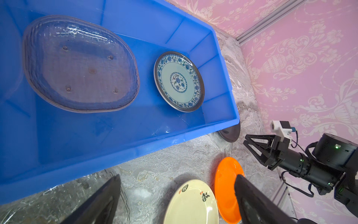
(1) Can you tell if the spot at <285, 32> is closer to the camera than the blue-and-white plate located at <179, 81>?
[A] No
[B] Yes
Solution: [A] No
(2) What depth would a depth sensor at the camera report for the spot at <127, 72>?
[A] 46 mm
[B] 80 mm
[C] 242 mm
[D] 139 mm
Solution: [C] 242 mm
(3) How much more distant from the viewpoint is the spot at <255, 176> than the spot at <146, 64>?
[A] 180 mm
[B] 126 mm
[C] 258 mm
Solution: [A] 180 mm
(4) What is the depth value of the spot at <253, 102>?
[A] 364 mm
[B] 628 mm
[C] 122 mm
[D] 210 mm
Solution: [B] 628 mm
